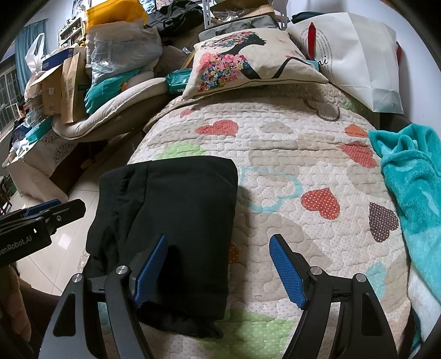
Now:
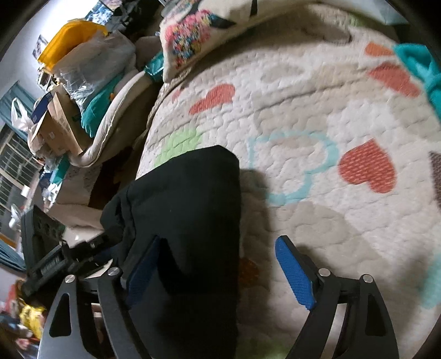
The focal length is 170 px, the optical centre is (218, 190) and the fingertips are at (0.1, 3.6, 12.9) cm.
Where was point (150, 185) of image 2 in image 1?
[169, 168]
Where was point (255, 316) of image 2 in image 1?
[234, 286]
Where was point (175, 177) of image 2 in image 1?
[197, 168]
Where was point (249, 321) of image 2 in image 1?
[229, 291]
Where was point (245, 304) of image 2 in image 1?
[227, 277]
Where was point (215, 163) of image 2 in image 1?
[226, 170]
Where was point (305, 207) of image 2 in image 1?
[275, 217]
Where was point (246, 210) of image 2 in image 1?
[234, 211]
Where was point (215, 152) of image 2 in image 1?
[228, 163]
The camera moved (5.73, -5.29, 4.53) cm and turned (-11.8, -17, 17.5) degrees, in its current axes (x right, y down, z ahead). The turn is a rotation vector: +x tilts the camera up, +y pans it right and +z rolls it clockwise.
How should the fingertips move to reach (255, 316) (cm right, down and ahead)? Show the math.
In image 1: (234, 286)
Lens distortion: too large to triangulate
Depth ≈ 11.1 cm
Right of the camera ≈ 3.1 cm
Down from the camera ≈ 10.6 cm
From the fingertips = (right, down, depth) - fingertips = (3.1, 10.6, 11.1) - (0.1, 3.6, 12.9) = (3.0, 7.0, -1.8) cm
If I closed now, would that point be between the fingertips? no
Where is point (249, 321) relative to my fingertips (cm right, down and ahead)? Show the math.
In image 1: (229, 291)
Lens distortion: too large to triangulate
Depth ≈ 11.0 cm
Right of the camera ≈ 2.6 cm
Down from the camera ≈ 11.0 cm
From the fingertips = (right, down, depth) - fingertips = (2.6, 11.0, 11.0) - (0.1, 3.6, 12.9) = (2.5, 7.4, -1.9) cm
If I closed now, would that point be between the fingertips? no
